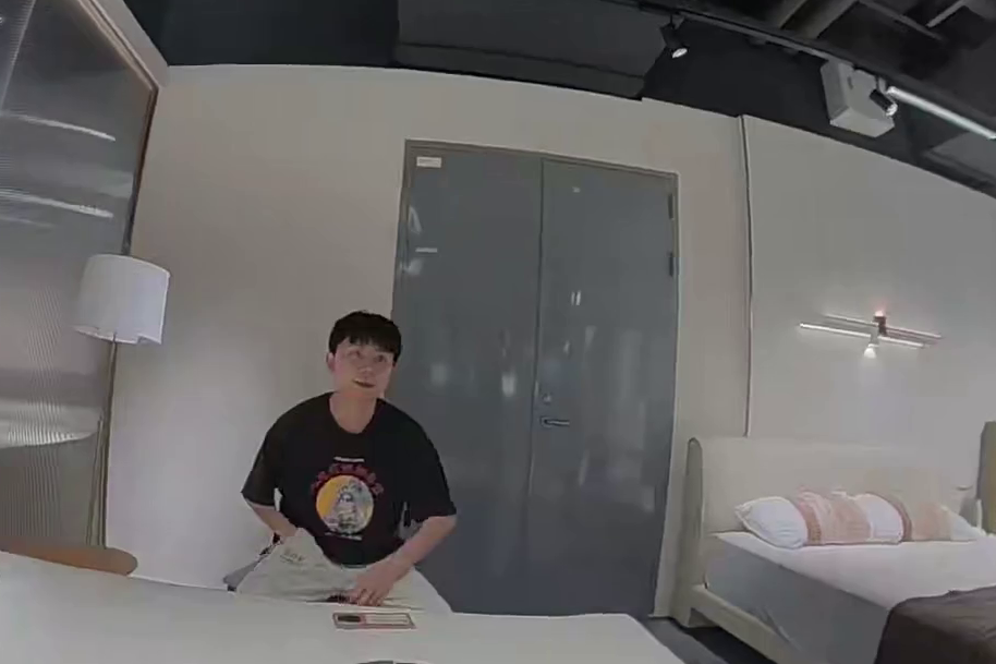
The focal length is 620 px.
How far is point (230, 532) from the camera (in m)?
2.82
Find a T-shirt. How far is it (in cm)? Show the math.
Location: (363, 486)
Endpoints: (276, 421), (419, 522)
Apparent size = √((419 − 276)² + (522 − 421)²) = 175 px
Real size ≈ 49.8 cm
Depth = focal length × real size / apparent size = 620 × 49.8 / 175 = 176.4 cm
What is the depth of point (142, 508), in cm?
279.5
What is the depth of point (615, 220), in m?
2.98
